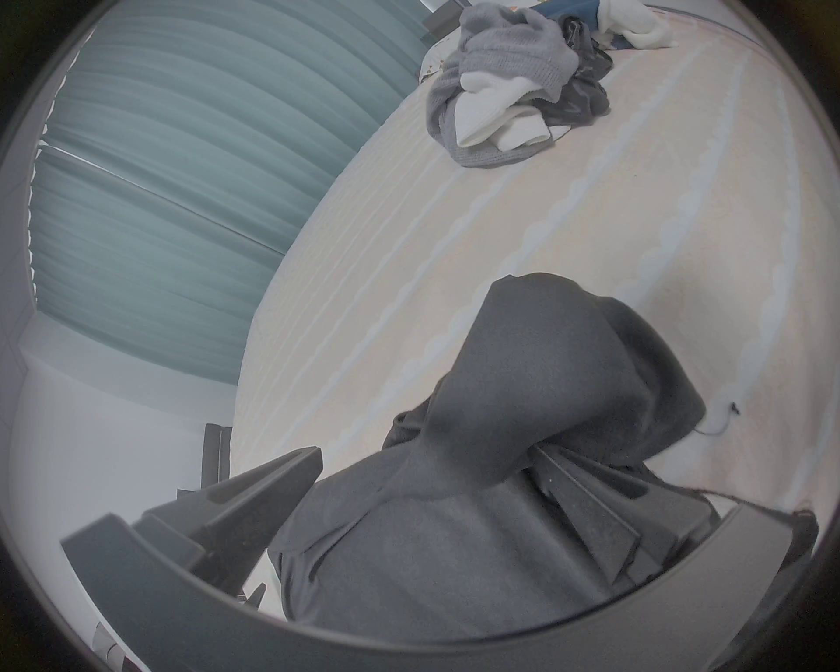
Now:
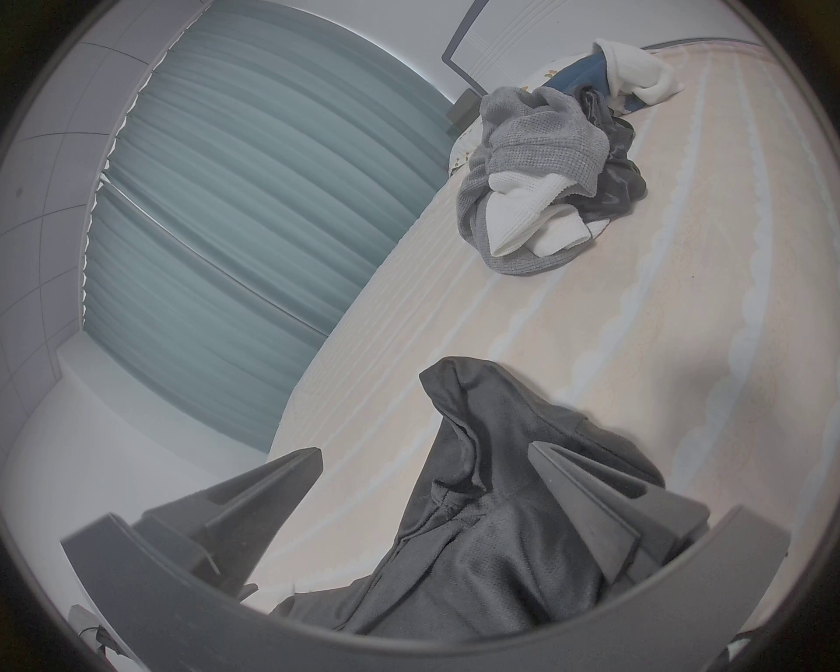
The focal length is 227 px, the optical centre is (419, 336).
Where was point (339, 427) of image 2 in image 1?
[309, 328]
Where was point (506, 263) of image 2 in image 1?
[471, 154]
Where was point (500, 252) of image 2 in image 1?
[466, 142]
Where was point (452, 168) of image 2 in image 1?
[423, 75]
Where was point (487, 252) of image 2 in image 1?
[454, 145]
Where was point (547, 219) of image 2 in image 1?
[512, 117]
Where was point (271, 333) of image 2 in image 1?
[228, 258]
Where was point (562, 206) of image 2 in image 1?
[527, 107]
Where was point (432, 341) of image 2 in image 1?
[397, 231]
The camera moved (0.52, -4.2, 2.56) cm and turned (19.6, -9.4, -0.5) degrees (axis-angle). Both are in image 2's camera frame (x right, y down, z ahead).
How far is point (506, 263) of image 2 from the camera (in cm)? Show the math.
In image 1: (471, 154)
Lens distortion: too large to triangulate
Depth ≈ 21.5 cm
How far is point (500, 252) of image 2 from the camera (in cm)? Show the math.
In image 1: (466, 142)
Lens distortion: too large to triangulate
Depth ≈ 19.9 cm
